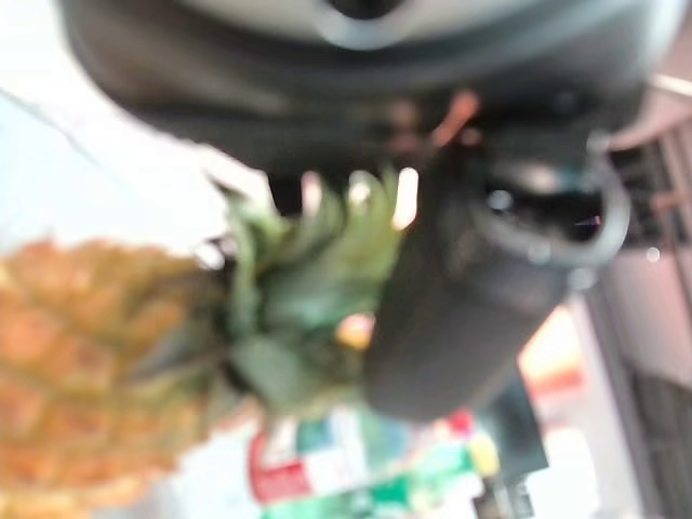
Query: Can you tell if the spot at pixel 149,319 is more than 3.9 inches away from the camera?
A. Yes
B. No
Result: B. No
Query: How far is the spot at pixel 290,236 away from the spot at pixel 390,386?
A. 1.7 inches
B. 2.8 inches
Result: A. 1.7 inches
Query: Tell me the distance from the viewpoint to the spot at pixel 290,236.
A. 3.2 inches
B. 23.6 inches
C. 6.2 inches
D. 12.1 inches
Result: A. 3.2 inches
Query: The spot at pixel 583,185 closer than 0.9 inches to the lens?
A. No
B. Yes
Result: A. No
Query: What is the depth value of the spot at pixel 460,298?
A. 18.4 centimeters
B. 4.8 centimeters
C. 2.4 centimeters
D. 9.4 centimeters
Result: B. 4.8 centimeters
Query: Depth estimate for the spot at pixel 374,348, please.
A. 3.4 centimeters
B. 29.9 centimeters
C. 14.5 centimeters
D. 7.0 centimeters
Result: D. 7.0 centimeters
